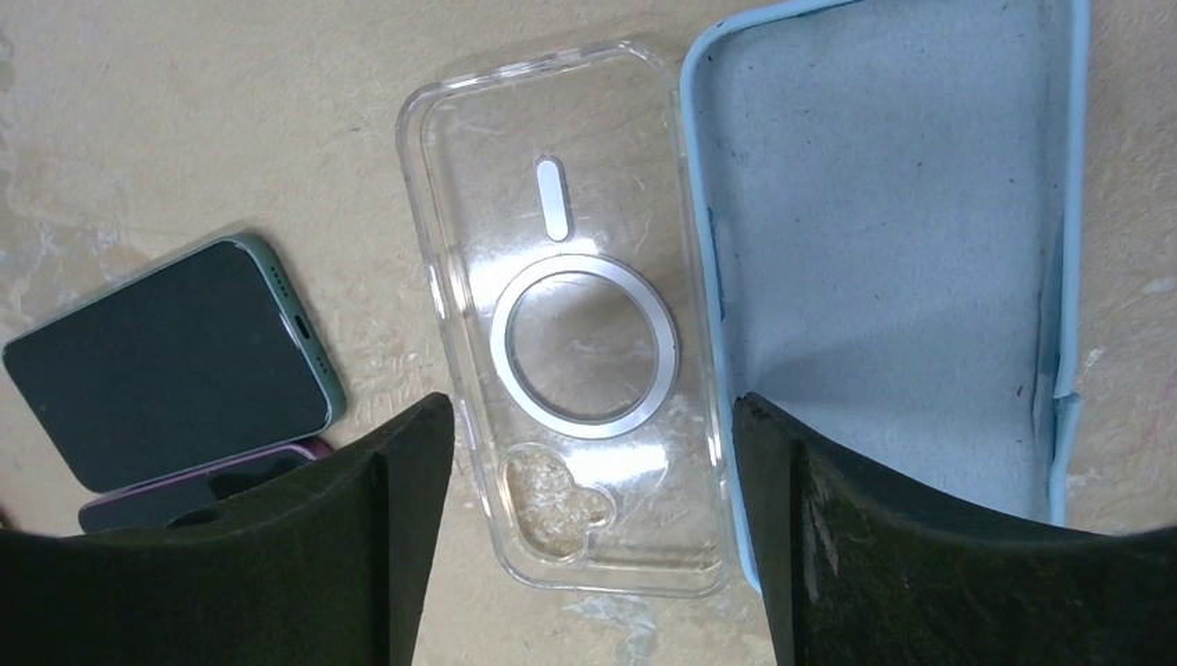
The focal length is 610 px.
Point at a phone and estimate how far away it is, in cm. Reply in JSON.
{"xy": [174, 378], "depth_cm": 21.6}
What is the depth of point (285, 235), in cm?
19.0
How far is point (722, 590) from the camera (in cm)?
18.5
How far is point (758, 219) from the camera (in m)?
0.141
